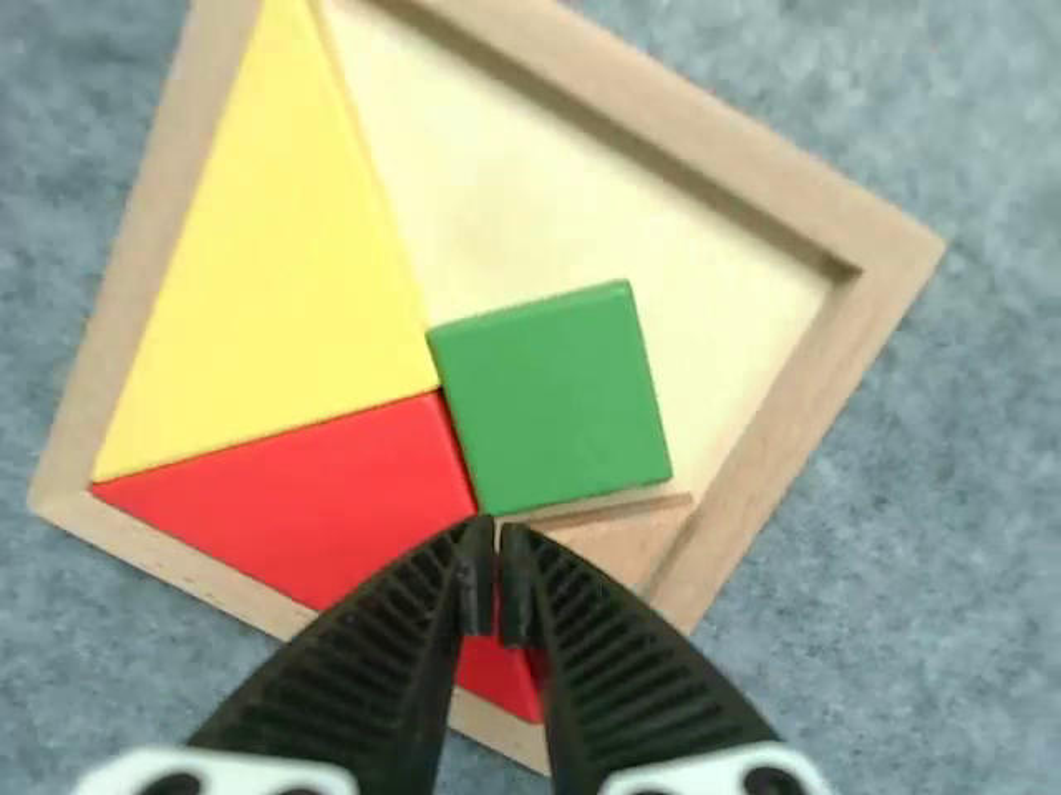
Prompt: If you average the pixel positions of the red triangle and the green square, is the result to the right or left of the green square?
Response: left

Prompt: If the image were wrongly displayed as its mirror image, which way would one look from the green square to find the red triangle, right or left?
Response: right

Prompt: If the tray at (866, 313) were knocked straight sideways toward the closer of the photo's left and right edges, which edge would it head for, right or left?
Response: right

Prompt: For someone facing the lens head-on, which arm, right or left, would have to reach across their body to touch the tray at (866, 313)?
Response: right

